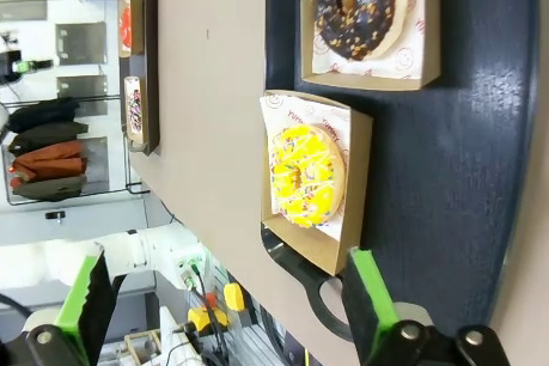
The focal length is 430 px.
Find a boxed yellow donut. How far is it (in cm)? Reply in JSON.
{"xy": [318, 138], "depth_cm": 36.5}
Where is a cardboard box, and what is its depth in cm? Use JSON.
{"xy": [129, 1], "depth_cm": 87.4}
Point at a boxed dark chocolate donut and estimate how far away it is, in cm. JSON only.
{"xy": [368, 31], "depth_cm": 28.9}
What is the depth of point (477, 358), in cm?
7.6
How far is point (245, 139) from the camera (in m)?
0.561
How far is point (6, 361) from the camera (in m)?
0.086
